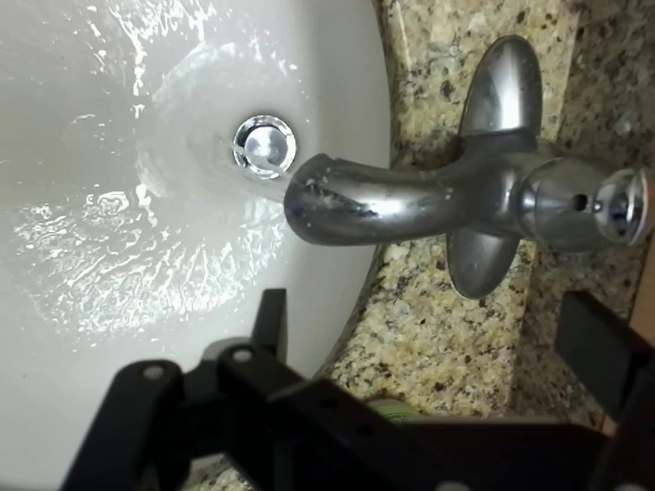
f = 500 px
How far back from the lens is the round metal drain at (264, 146) (cm)?
Answer:
41.9
the depth at point (128, 200) (cm)?
Answer:
38.6
Depth reading at point (522, 136) (cm)?
Answer:
28.3
Give the depth of point (636, 130) relative to the camera. In cm, please.
Answer:
26.5
How far is point (353, 221) from where the picture was taken (cm)?
Answer:
21.5
